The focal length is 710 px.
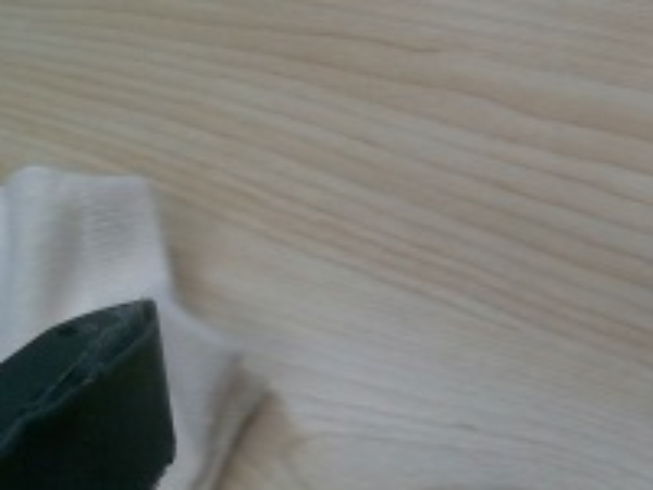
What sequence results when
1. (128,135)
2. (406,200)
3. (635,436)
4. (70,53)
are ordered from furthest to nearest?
(70,53) → (128,135) → (406,200) → (635,436)

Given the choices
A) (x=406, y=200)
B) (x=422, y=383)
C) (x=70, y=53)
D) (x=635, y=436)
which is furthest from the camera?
(x=70, y=53)

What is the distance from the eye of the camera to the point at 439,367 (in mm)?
152

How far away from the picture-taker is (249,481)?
147 mm

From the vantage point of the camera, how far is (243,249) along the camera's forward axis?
0.188 metres

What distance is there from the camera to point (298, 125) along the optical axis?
0.703 ft

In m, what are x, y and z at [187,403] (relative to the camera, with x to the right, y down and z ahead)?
(-0.027, 0.032, 0.150)

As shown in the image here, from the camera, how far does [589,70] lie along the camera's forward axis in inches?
7.87

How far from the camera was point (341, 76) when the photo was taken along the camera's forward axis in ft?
0.736

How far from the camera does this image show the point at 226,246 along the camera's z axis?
0.190 metres

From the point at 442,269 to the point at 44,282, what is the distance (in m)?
0.093

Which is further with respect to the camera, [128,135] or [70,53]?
[70,53]

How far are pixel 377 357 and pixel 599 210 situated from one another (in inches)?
2.59

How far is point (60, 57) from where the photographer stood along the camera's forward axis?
10.46 inches

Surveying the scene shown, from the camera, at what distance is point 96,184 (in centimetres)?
18.8

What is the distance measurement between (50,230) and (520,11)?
15.1 centimetres

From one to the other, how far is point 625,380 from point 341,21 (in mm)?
157

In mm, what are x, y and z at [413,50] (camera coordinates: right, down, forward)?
(28, -61, 224)

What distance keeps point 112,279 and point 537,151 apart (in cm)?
11.1

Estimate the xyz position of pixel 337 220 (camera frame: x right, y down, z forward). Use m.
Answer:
(0.004, -0.006, 0.187)

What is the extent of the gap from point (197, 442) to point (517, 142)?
0.111 meters

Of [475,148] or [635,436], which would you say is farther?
[475,148]
